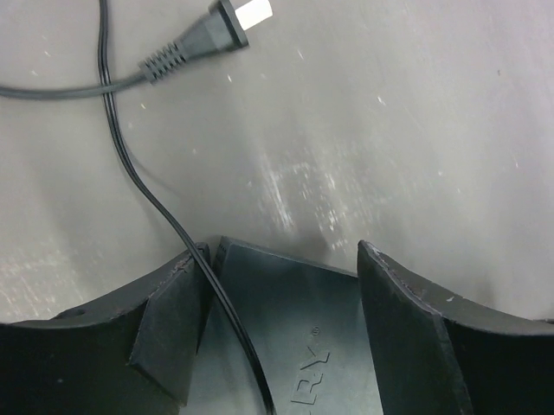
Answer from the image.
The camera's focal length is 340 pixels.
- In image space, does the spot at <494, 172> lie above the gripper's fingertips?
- Yes.
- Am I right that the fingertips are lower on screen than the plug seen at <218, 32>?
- Yes.
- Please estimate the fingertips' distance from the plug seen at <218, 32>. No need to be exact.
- Approximately 9 cm.
